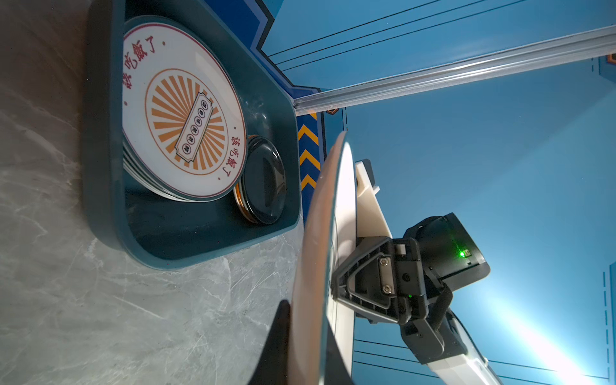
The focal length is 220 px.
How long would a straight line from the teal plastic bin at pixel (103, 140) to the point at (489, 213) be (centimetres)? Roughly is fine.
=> About 80 cm
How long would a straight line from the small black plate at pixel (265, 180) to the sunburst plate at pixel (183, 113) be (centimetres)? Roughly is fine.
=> About 19 cm
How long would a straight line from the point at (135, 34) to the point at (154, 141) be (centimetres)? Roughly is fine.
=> About 9 cm
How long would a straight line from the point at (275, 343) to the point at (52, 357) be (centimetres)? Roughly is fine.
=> About 21 cm
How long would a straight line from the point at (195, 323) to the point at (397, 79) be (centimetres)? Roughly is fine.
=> About 72 cm
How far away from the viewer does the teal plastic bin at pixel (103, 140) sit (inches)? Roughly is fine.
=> About 6 in
